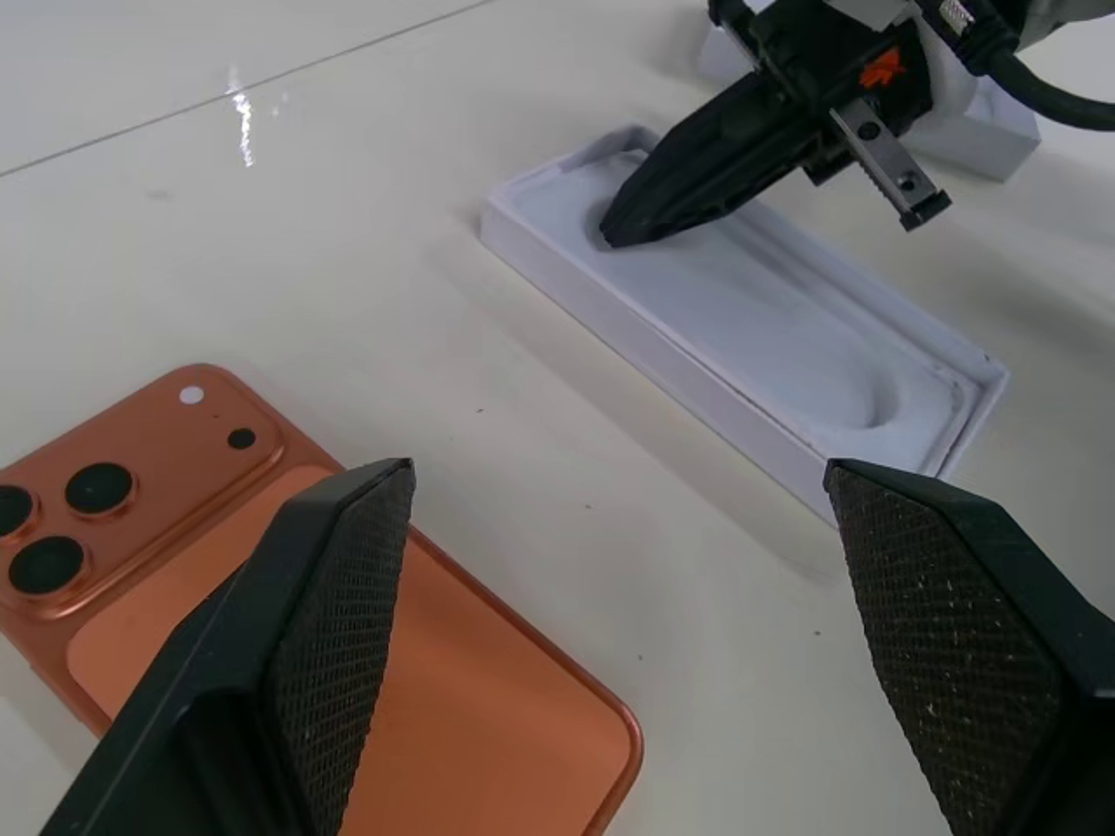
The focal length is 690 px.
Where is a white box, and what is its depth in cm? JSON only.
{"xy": [772, 338], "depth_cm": 25.3}
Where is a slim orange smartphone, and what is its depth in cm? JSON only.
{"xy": [129, 518], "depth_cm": 16.6}
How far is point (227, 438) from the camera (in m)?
0.182
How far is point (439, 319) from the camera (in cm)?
23.5
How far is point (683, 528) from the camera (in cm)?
20.1
